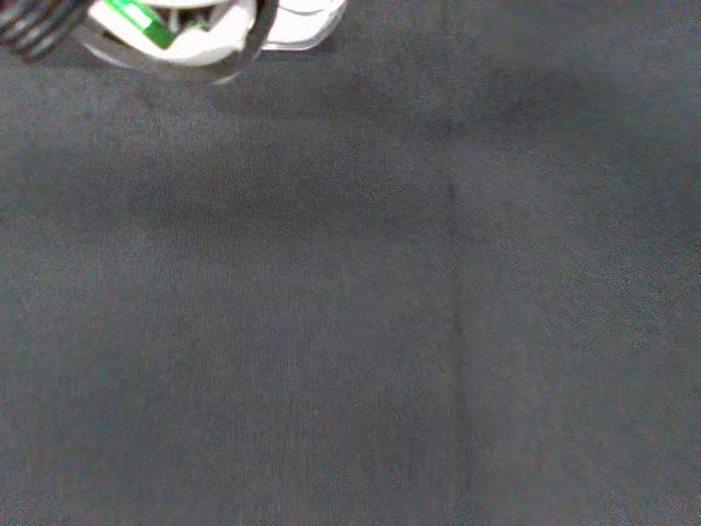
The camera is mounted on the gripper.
- 3D dist the spot at (90,163) to the spot at (656,274): 161 mm
- range to the spot at (99,102): 200 mm
- the spot at (440,29) depth from viewpoint: 214 mm
- the spot at (656,274) observed depth: 185 mm
- nearer to lens (the spot at (165,89) / the spot at (124,504)): the spot at (124,504)
